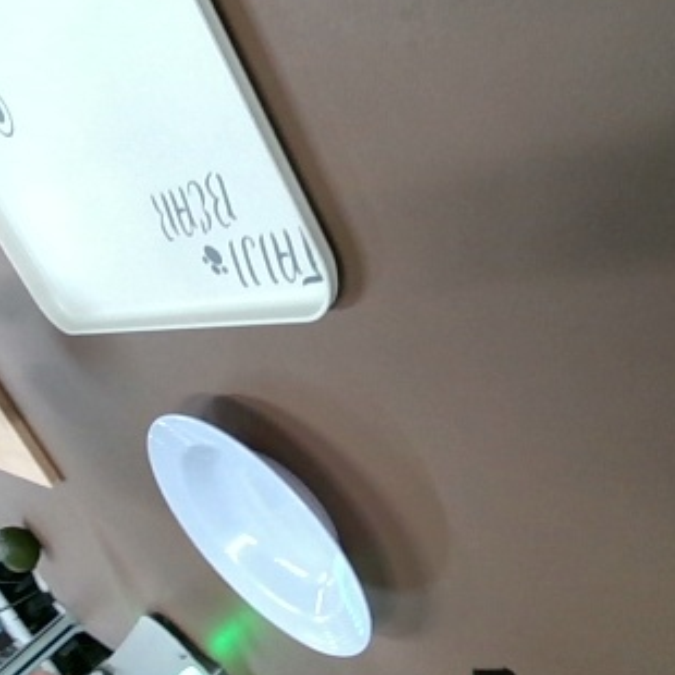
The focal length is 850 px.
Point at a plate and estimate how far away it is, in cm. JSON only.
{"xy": [255, 536], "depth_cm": 67.6}
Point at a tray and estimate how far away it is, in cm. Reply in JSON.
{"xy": [101, 90], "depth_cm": 46.4}
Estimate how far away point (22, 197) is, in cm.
62.4
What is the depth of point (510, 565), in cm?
45.5
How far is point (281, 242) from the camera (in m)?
0.43
